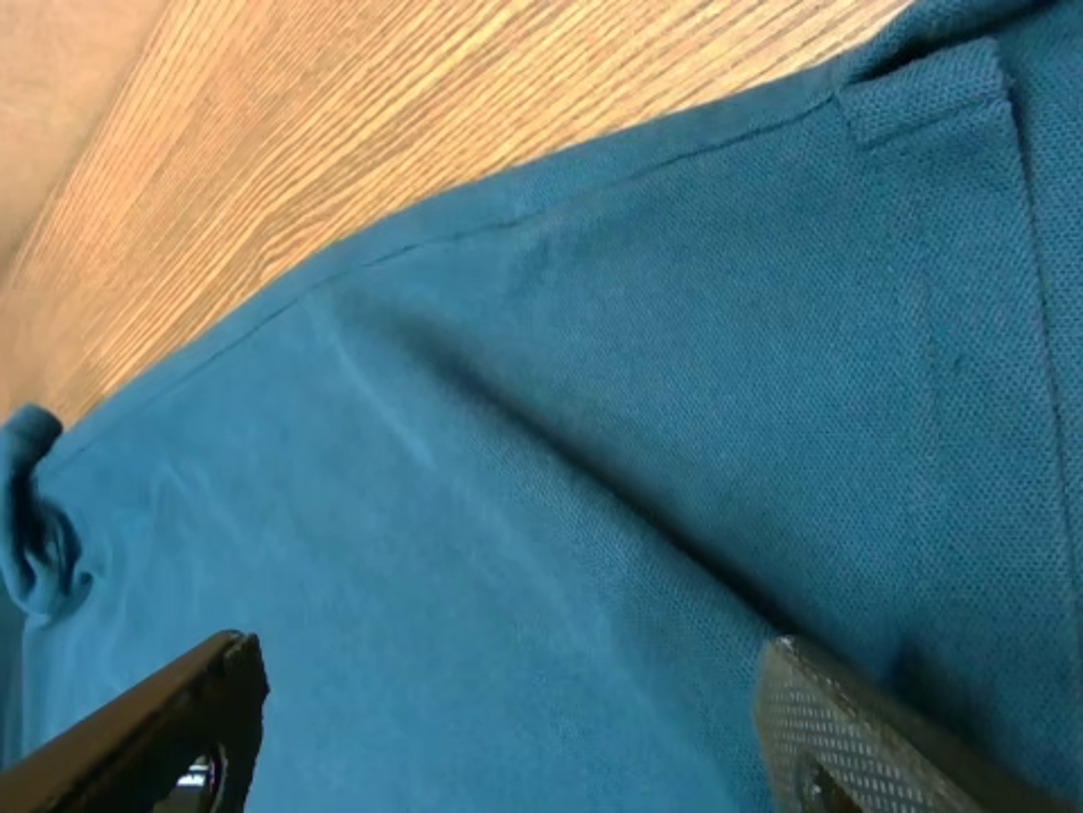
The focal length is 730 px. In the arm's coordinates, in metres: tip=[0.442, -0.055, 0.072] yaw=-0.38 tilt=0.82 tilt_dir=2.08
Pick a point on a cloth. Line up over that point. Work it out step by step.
Cloth: pixel (662, 409)
Where the gripper would land: (724, 590)
Gap right in the image ≈ -0.020 m
Gap up in the image ≈ 0.037 m
Image right, in the arm's axes = (cos(yaw), sin(yaw)) = (cos(-0.38), sin(-0.38)) = (0.929, -0.371)
Image up, in the arm's axes = (-sin(yaw), cos(yaw)) = (0.371, 0.929)
Move = gap right × image right + gap up × image up = -0.020 × (0.929, -0.371) + 0.037 × (0.371, 0.929) = (-0.005, 0.042) m
Goal = tip + move = (0.442, -0.055) + (-0.005, 0.042) = (0.437, -0.013) m
Distance to move = √((-0.005)² + 0.042²) = 0.042 m
Lined up before the move (within 0.02 m)? 0.042 ≥ 0.02, so no
